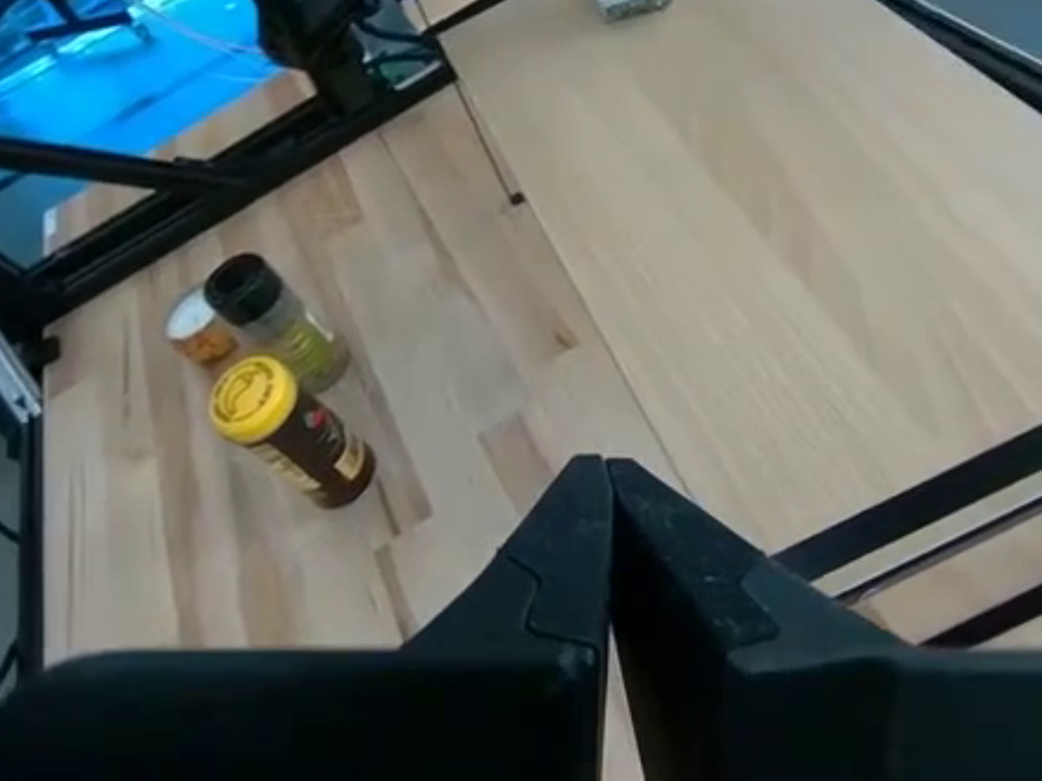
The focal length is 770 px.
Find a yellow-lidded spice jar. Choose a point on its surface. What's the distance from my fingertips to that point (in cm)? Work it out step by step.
Where the fingertips would meet: pixel (608, 488), depth ≈ 10.9 cm
Yellow-lidded spice jar: pixel (269, 416), depth ≈ 40.8 cm
Ahead = object depth - fingertip depth = 40.8 - 10.9 = 29.9 cm
Right of the fingertips ≈ -15.1 cm
Down from the fingertips ≈ 1.3 cm
Distance = √(ahead² + right² + down²) = √(29.9² + (-15.1)² + 1.3²) = 33.5 cm
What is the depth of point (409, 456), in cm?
49.2
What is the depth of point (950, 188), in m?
0.29
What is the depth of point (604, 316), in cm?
31.6
